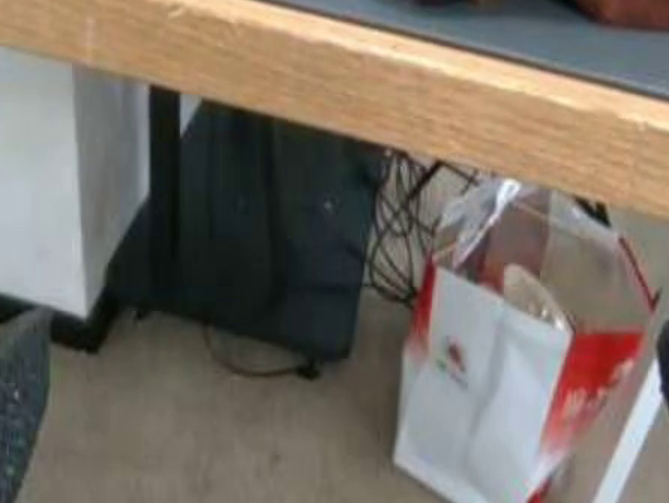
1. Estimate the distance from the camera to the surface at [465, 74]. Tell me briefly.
22 cm from the camera.
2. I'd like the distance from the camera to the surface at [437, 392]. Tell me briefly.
Its depth is about 102 cm.
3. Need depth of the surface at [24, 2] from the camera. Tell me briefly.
About 23 cm.
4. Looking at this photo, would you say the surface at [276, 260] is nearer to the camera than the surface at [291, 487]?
No.
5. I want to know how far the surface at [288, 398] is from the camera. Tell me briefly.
Around 115 cm.
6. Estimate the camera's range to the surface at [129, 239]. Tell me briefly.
It's about 125 cm away.
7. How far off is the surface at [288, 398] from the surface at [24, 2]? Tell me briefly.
Roughly 95 cm in a straight line.
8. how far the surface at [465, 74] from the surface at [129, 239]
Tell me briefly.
Looks like 111 cm.
